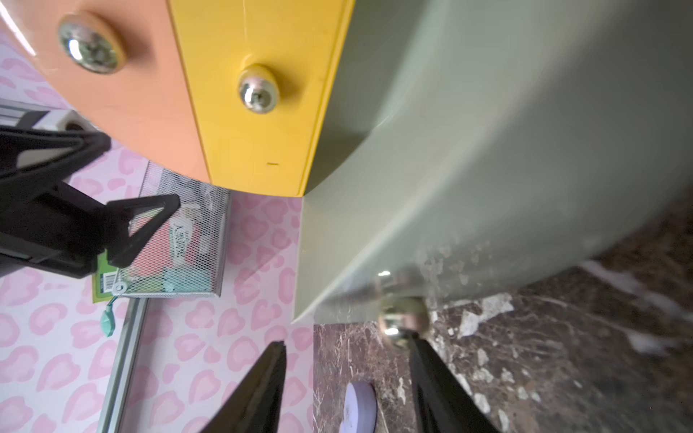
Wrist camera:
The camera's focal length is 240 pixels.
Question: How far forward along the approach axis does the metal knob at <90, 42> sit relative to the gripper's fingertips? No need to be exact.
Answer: 4 cm.

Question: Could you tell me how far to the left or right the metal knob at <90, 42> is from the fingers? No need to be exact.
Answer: Left by 9 cm.

